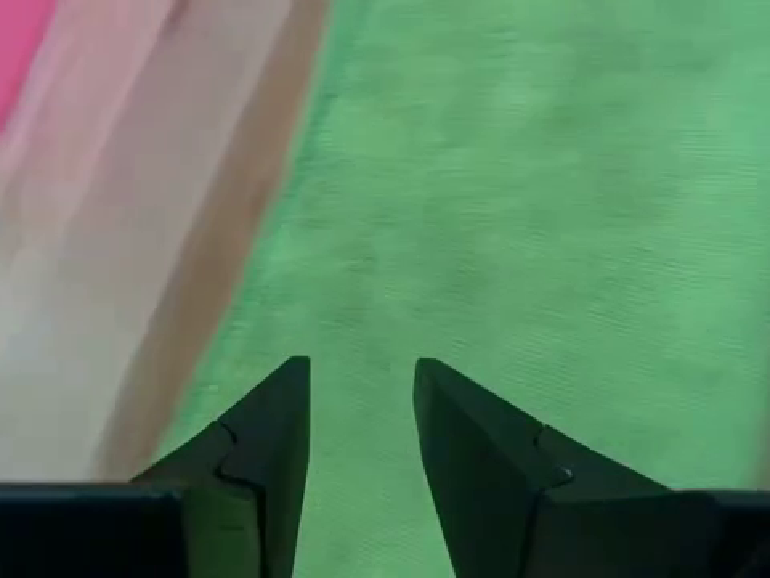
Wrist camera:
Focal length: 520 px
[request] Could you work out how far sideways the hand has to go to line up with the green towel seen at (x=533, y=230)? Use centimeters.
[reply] right 5.6
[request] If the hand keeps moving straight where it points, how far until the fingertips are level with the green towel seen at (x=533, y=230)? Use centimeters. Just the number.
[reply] 6.5
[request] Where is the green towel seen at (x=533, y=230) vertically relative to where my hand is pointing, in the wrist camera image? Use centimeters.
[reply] up 1.8
